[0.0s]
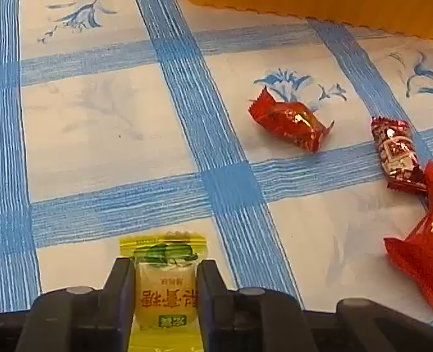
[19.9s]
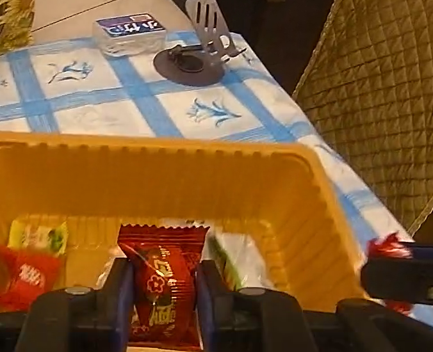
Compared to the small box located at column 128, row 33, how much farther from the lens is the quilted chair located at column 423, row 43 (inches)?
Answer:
About 8.7 inches.
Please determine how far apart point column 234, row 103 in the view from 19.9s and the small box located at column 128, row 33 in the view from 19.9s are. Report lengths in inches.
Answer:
Around 6.2 inches.
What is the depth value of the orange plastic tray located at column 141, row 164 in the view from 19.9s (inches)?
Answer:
The depth is 14.4 inches.
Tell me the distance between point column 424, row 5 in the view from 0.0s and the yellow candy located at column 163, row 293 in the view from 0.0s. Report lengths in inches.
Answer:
Looks like 11.2 inches.
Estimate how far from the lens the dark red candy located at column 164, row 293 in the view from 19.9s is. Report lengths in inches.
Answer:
About 5.6 inches.
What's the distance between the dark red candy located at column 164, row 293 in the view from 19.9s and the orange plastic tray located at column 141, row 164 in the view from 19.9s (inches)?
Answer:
Around 9.2 inches.
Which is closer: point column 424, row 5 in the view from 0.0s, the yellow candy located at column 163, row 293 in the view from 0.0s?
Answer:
The yellow candy located at column 163, row 293 in the view from 0.0s is closer.
